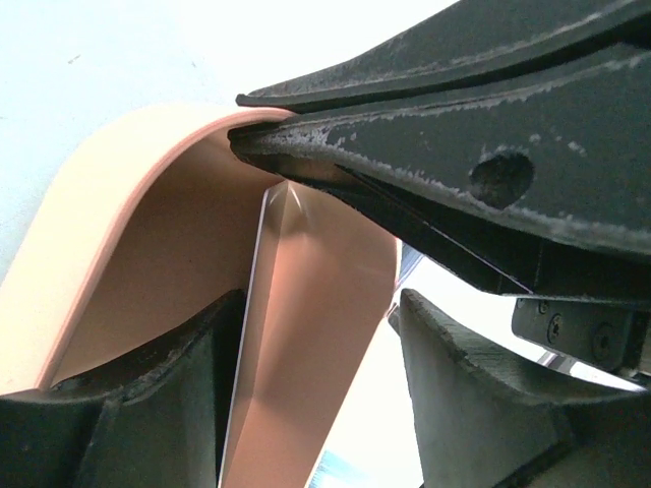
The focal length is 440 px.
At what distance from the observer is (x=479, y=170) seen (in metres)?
0.06

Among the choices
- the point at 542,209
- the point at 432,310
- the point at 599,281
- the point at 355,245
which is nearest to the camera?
the point at 542,209

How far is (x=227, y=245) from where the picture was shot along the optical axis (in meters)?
0.14

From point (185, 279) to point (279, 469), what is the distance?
7.6 cm

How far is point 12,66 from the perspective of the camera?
0.327 feet

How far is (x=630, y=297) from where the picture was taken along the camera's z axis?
0.211ft

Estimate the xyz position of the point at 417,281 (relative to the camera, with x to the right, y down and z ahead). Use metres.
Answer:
(0.052, 0.021, 0.248)

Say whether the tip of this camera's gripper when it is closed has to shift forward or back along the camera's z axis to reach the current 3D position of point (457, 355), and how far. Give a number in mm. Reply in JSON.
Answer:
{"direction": "back", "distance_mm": 62}

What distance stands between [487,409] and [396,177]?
0.130 feet

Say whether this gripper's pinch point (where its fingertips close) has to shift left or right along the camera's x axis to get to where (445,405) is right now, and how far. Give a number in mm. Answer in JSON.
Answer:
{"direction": "right", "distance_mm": 27}

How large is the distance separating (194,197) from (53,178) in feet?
0.12

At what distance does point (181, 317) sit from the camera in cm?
14.3

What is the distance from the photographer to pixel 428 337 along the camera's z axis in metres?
0.10

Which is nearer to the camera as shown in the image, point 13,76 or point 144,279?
point 13,76

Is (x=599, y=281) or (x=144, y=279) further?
(x=144, y=279)

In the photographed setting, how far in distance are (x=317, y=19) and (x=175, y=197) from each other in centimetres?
8.5

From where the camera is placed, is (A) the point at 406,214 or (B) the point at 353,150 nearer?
(B) the point at 353,150

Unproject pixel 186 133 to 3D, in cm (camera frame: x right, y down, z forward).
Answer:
(-2.7, -2.2, 8.5)

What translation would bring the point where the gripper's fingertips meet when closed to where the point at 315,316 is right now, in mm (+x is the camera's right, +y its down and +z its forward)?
(-1, 7, 5)

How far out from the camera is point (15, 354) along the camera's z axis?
0.08 meters

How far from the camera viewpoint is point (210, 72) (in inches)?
5.27

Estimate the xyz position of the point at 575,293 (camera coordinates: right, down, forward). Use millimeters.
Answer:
(45, 9, 79)

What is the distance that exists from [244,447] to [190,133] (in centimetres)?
11.8

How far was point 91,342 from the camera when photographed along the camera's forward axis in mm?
122

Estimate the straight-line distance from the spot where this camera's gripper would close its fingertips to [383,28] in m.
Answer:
0.12

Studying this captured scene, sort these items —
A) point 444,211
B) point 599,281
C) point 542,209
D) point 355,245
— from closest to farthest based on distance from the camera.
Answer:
point 542,209, point 599,281, point 444,211, point 355,245
